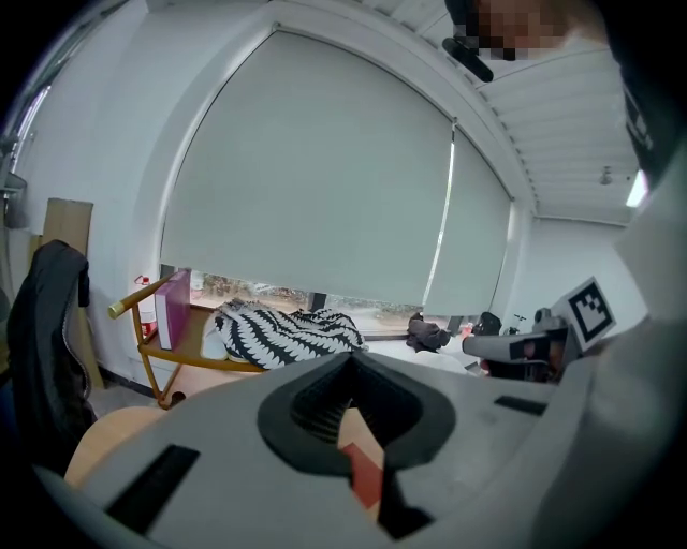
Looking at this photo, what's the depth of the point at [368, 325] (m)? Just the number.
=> 1.359
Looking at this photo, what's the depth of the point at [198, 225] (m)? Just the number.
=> 0.601
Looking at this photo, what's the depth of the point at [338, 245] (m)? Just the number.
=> 0.883
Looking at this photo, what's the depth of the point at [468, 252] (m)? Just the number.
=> 1.380
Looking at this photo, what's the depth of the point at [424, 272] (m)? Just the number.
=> 1.173
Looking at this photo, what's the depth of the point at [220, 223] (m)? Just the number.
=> 0.643
